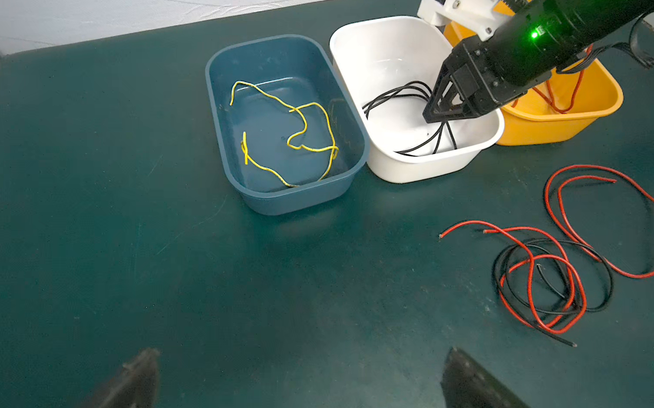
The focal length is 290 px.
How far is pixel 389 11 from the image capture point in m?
0.579

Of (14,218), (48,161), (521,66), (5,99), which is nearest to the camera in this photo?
(521,66)

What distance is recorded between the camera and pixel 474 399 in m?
0.084

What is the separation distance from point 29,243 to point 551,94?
0.735 metres

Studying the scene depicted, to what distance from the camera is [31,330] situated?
0.893 feet

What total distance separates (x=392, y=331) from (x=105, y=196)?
37.7 cm

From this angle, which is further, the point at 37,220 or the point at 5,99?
the point at 5,99

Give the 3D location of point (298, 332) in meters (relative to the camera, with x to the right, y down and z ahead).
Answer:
(-0.030, 0.122, 0.296)

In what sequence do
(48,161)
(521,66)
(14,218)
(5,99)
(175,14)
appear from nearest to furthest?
(521,66) < (14,218) < (48,161) < (5,99) < (175,14)

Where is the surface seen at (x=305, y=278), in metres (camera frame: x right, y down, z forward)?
(-0.026, 0.077, 0.322)

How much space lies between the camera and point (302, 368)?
28.1 centimetres

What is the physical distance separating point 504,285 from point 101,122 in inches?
22.32

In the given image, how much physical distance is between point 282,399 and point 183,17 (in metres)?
0.618

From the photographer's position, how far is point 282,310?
30.5 centimetres

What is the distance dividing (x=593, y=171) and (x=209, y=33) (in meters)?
0.627

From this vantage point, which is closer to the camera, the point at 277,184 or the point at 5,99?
the point at 277,184

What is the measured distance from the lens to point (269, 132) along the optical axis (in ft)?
1.346

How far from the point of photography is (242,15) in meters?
0.552

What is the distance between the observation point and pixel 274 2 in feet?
1.883

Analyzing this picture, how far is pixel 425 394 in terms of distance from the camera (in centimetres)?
28.2

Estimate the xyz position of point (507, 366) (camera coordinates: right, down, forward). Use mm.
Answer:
(170, 145, 299)

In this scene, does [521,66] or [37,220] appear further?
[37,220]

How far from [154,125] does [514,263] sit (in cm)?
49.8
